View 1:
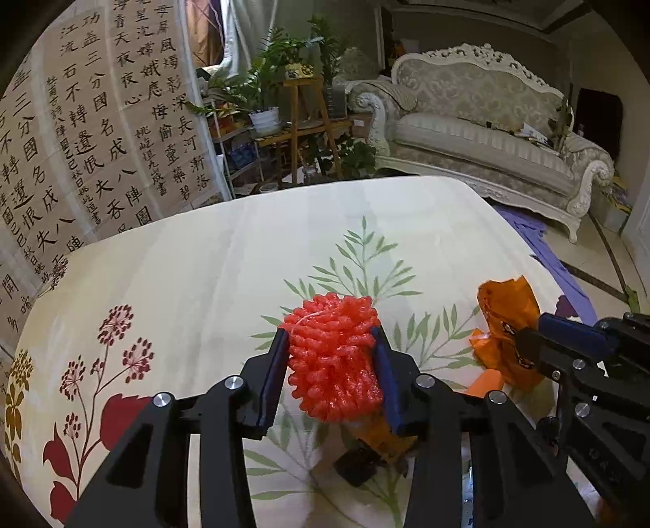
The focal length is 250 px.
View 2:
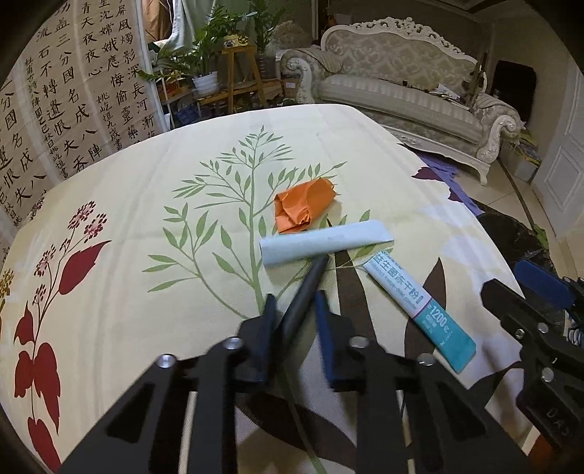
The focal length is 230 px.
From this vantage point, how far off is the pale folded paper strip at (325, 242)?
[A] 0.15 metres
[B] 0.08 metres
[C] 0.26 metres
[A]
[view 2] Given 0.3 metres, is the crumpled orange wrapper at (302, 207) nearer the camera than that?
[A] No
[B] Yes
[B]
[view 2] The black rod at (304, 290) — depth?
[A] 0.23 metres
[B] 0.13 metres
[B]
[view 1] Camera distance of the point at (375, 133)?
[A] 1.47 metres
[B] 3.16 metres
[A]
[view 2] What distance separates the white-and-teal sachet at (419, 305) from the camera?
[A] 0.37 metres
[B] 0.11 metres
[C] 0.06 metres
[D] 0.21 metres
[B]
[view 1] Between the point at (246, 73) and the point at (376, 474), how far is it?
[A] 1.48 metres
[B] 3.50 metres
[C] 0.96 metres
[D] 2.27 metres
[A]
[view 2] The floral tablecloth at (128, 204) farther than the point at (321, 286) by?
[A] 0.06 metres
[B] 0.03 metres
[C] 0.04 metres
[A]
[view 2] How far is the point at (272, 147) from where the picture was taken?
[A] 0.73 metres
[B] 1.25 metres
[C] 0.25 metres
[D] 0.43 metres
[C]
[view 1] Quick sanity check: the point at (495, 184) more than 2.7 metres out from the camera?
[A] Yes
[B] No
[B]
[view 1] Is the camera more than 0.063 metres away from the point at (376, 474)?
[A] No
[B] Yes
[B]
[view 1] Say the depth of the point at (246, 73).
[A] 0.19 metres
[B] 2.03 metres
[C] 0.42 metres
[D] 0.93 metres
[D]
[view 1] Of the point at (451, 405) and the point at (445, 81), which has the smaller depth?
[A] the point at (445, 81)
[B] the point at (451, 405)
[B]
